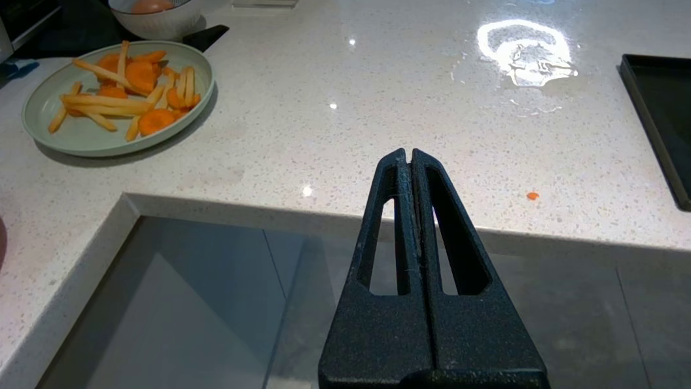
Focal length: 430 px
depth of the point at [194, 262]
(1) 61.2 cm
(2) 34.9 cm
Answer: 1
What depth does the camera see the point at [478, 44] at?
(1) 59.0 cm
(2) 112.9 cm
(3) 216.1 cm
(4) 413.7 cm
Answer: 1
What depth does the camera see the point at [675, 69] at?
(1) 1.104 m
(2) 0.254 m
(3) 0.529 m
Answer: 3
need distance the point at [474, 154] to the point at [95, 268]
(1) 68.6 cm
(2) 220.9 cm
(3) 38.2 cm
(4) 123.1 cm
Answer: 3
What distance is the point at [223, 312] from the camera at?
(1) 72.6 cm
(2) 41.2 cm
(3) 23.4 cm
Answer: 1
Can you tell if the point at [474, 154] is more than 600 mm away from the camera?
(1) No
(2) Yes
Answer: 1
